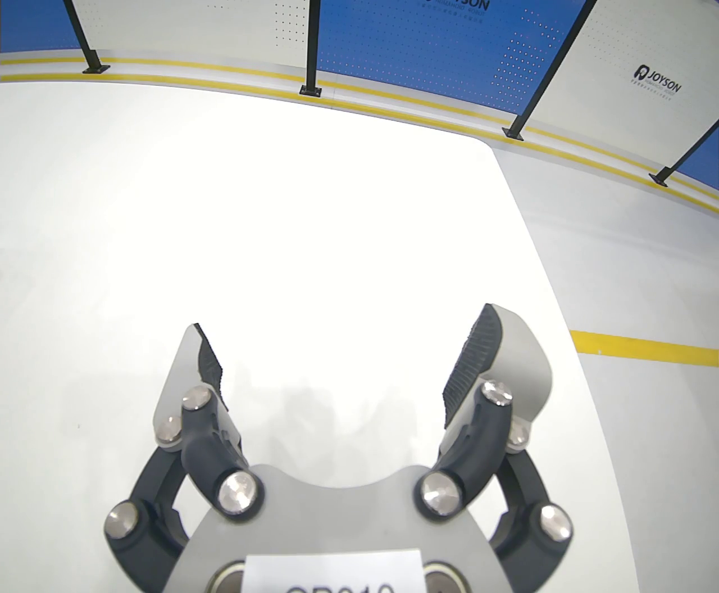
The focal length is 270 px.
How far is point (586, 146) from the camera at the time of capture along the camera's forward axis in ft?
6.81

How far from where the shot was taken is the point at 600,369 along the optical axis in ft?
3.01

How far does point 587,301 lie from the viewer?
3.693ft

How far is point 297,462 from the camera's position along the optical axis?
16.3 cm

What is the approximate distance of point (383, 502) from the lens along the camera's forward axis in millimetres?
55

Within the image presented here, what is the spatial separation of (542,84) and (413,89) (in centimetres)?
88.6

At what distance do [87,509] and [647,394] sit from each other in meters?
1.43

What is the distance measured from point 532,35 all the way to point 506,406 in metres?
2.38

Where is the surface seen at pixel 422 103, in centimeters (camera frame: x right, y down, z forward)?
(49.7, -134.3, 190.1)

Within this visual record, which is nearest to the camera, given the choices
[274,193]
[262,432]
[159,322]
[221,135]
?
[262,432]

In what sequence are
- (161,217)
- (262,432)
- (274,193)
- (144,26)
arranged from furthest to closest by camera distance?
1. (144,26)
2. (274,193)
3. (161,217)
4. (262,432)

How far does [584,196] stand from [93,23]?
3.01 metres

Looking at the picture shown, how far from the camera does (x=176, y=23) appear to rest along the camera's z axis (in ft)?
4.12

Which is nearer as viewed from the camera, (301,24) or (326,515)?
(326,515)

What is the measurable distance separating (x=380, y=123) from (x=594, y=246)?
157.3 centimetres

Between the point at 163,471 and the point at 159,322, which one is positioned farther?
the point at 159,322

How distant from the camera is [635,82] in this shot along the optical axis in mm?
1638

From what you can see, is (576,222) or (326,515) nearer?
(326,515)

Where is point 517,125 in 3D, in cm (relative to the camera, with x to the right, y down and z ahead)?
(124.5, -125.1, 197.6)

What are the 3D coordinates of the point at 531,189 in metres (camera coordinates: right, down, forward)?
(1.112, -0.628, 1.647)

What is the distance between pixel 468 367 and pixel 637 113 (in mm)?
3008

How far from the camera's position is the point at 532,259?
0.978 feet

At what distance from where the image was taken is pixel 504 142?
1.98 meters
